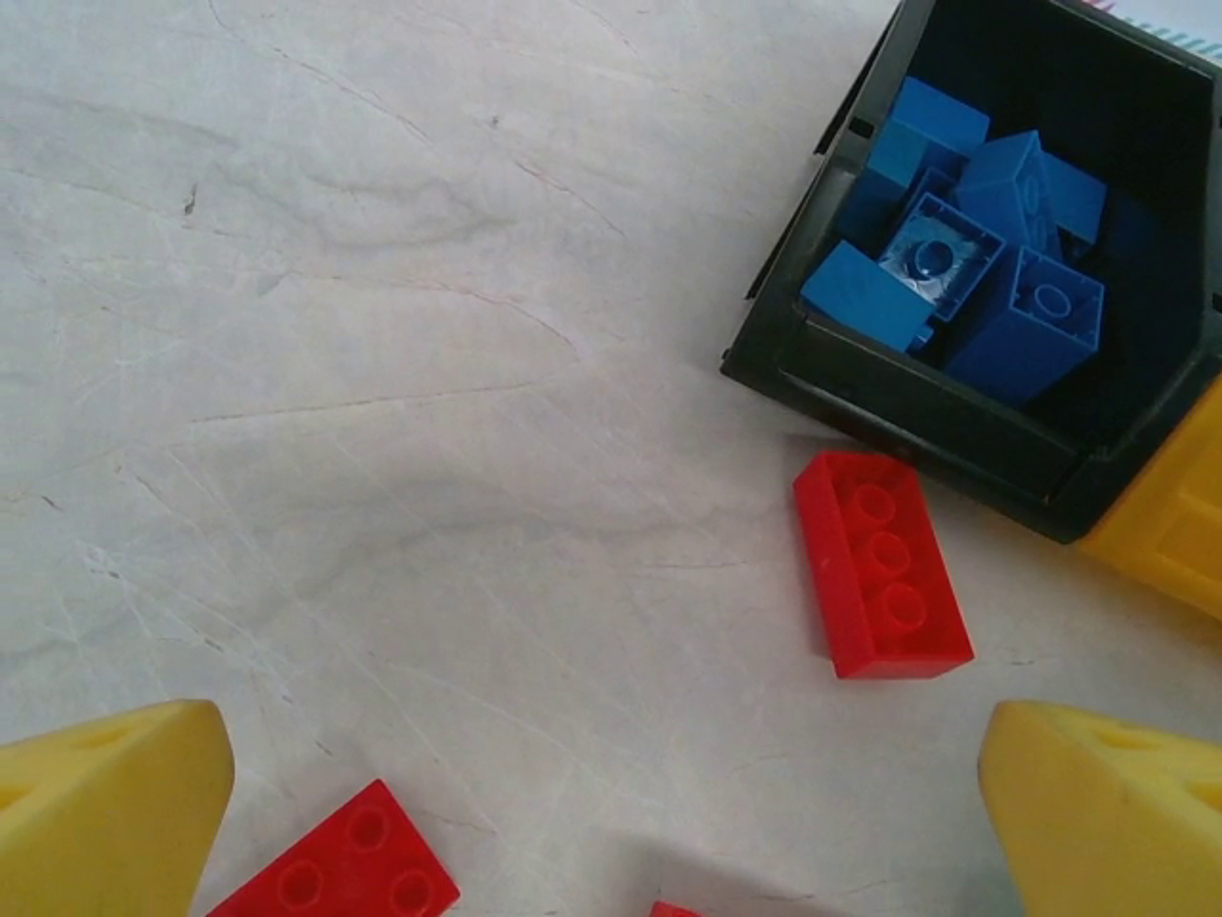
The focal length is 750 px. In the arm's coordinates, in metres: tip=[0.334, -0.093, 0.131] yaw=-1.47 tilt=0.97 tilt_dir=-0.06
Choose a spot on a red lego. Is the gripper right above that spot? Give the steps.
Red lego: at (888, 606)
Going straight down, the gripper lands at: (503, 807)
Gap right in the picture ≈ 0.101 m
Gap up in the picture ≈ 0.050 m
Picture right, in the arm's axes = (cos(yaw), sin(yaw)) = (cos(-1.47), sin(-1.47)) = (0.101, -0.995)
Picture up, in the arm's axes = (-sin(yaw), cos(yaw)) = (0.995, 0.101)
Move = gap right × picture right + gap up × picture up = 0.101 × (0.101, -0.995) + 0.050 × (0.995, 0.101) = (0.060, -0.095) m
Target = tip + move = (0.334, -0.093) + (0.060, -0.095) = (0.394, -0.188) m
Distance to move = √(0.060² + (-0.095)²) = 0.112 m
Lined up (within 0.02 m)? 0.112 ≥ 0.02, so no
